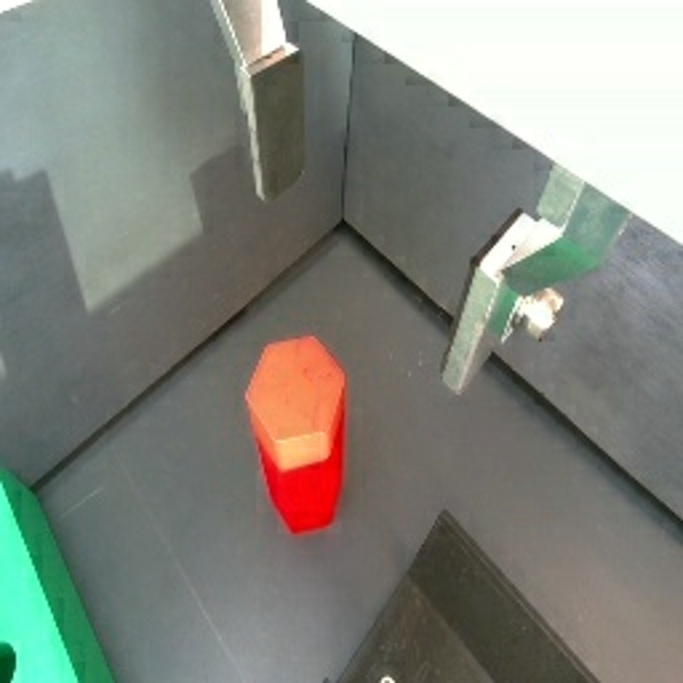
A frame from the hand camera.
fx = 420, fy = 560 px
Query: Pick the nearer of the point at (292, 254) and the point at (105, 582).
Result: point at (105, 582)
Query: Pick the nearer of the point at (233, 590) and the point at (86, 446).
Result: point at (233, 590)
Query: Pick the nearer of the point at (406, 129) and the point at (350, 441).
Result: point at (350, 441)
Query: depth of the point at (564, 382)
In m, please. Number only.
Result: 0.310
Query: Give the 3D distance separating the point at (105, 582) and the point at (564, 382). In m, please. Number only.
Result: 0.335
